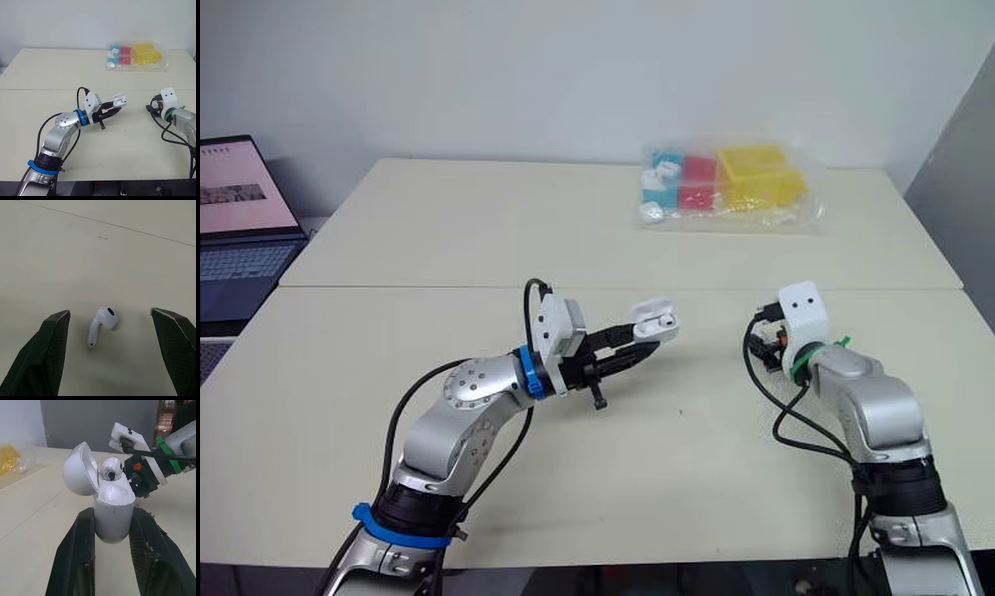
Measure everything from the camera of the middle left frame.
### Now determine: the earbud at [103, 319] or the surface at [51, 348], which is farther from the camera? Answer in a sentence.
Checking the earbud at [103, 319] against the surface at [51, 348], the farther from the camera turns out to be the earbud at [103, 319].

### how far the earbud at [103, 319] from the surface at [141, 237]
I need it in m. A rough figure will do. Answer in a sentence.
Going straight from the earbud at [103, 319] to the surface at [141, 237] covers 0.11 meters.

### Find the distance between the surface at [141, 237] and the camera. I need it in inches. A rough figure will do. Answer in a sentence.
The estimated depth of the surface at [141, 237] from the camera is 7 inches.

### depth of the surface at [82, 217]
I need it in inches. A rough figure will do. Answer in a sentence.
The distance between the lens and the surface at [82, 217] is 7 inches.

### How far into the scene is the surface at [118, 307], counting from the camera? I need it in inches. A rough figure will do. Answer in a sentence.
In camera coordinates, the surface at [118, 307] has a depth of 5 inches.

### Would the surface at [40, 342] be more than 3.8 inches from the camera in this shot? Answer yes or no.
No.

